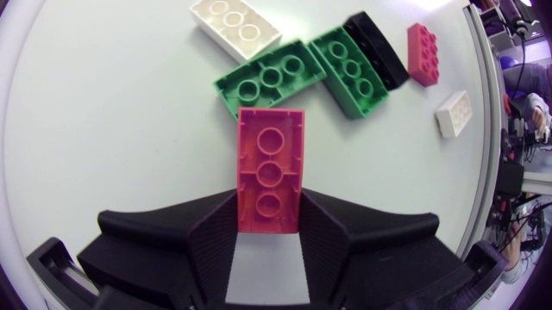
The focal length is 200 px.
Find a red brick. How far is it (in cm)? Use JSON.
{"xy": [269, 168], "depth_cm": 9.6}
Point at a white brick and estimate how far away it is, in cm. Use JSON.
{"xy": [235, 25], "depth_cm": 11.4}
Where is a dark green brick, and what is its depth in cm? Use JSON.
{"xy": [269, 79], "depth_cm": 11.8}
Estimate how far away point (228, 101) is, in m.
0.122
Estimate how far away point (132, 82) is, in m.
0.125
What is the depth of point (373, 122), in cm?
14.2
